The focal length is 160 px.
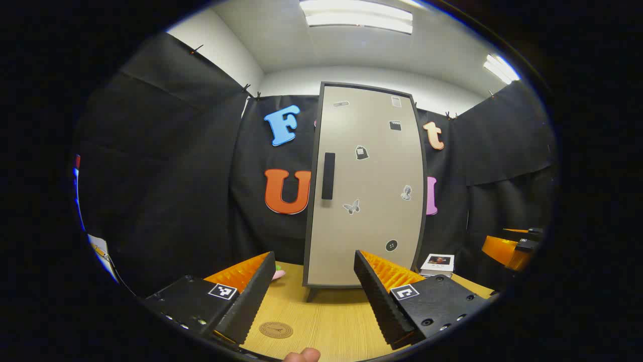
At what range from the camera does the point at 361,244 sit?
427 millimetres

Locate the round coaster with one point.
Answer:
[275,330]

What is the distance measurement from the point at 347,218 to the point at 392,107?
473 mm

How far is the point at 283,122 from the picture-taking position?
1.02m

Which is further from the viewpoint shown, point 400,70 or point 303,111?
point 400,70

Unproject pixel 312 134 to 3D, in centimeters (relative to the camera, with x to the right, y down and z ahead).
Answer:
(-4.6, -34.4, 99.4)

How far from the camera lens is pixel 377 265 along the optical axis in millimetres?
114

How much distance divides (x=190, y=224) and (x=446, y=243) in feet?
5.38

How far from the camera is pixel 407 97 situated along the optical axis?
0.50 meters

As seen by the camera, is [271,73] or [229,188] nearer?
[229,188]

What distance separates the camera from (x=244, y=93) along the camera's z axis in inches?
36.80

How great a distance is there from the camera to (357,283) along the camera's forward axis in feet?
1.33

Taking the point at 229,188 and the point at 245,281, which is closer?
the point at 245,281

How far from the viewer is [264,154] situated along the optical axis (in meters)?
0.98

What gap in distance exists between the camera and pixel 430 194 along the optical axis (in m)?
0.88

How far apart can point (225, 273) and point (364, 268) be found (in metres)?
0.11

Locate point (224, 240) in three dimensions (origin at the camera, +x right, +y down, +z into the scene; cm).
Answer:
(-60.1, 41.6, 82.8)

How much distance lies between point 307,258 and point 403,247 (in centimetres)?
30.1

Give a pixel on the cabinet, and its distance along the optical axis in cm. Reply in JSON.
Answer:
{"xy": [363, 191], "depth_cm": 45.1}
